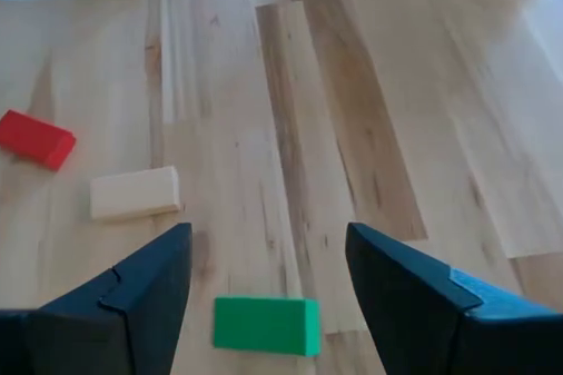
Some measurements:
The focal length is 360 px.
From the camera's view, to catch the red block seen at (x=32, y=139) before it topples sideways into the plain wood block seen at (x=135, y=193), put the support on its left or right side?
Right.
To push the red block seen at (x=32, y=139) away from the plain wood block seen at (x=135, y=193), which side of the red block seen at (x=32, y=139) does my hand go on, right or left, from the camera's view?
Right.
If the photo is revealed on screen with a downward wipe, which of the plain wood block seen at (x=135, y=193) or the green block seen at (x=265, y=325) shows up first?
The plain wood block.
After a quarter turn clockwise of the image, which of the green block seen at (x=265, y=325) or the red block seen at (x=32, y=139) lies closer to the left edge?
The green block.
